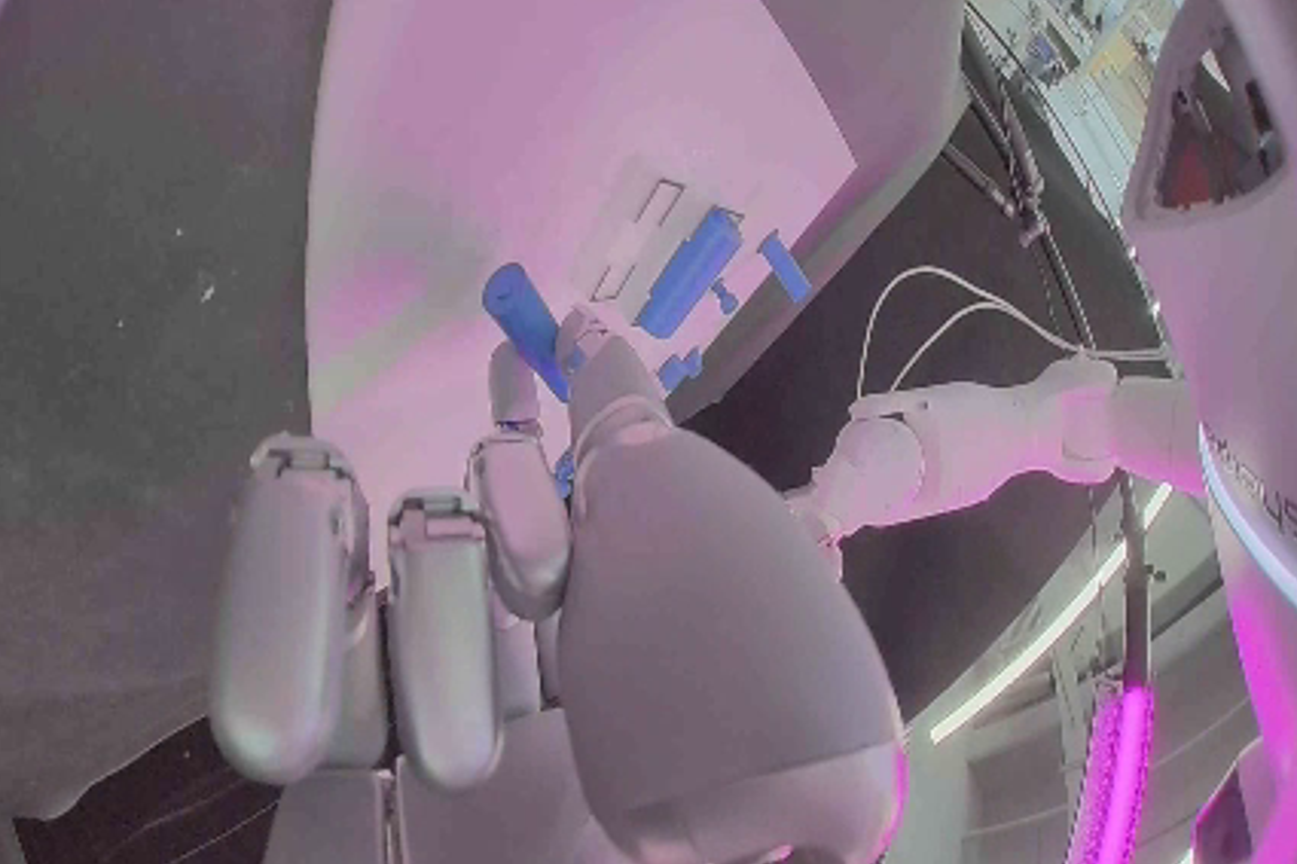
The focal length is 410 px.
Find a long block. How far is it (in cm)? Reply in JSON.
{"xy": [688, 270], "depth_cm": 18.0}
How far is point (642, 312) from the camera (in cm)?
20.0
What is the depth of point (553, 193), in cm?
12.9
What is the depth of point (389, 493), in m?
0.21
